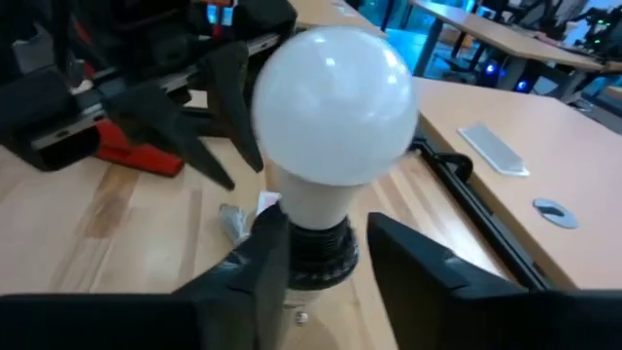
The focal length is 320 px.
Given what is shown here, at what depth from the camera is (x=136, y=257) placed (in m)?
0.36

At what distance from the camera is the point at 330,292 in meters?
0.37

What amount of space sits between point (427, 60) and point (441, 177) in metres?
3.15

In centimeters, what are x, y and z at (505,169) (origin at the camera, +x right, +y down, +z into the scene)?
(41.1, -0.4, 66.1)

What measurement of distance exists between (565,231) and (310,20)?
4.415 feet

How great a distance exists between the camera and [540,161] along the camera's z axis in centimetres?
74.1

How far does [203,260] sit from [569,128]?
3.708 feet

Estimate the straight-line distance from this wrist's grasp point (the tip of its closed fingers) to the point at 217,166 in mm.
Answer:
105

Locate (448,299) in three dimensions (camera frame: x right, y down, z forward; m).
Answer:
(0.027, 0.025, 0.062)

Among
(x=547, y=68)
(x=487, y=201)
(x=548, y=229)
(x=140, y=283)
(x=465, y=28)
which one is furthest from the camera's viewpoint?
(x=547, y=68)

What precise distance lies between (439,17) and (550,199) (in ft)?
9.24

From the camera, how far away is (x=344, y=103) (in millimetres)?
99

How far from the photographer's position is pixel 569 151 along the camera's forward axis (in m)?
0.83

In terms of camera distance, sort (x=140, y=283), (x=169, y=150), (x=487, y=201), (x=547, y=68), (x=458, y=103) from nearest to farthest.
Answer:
(x=169, y=150), (x=140, y=283), (x=487, y=201), (x=458, y=103), (x=547, y=68)

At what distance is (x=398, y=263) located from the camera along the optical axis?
8.4 cm

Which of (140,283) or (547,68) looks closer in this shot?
(140,283)

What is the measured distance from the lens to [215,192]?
1.523 ft

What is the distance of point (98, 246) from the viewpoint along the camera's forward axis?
35.7 centimetres

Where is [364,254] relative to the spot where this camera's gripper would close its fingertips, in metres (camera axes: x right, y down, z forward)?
(0.063, 0.092, 0.315)

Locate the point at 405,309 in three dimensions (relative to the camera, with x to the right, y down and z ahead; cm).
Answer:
(2.5, 3.5, 8.1)

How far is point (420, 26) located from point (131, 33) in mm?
4337

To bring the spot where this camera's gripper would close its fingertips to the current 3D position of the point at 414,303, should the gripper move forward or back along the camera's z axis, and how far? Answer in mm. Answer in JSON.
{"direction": "back", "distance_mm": 33}

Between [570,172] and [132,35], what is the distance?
90.0cm

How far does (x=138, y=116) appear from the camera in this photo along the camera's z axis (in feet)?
0.58

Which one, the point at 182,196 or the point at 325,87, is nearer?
the point at 325,87

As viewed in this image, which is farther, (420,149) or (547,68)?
(547,68)

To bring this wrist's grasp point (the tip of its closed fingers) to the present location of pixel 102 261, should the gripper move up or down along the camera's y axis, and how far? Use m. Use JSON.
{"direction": "down", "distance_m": 0.080}
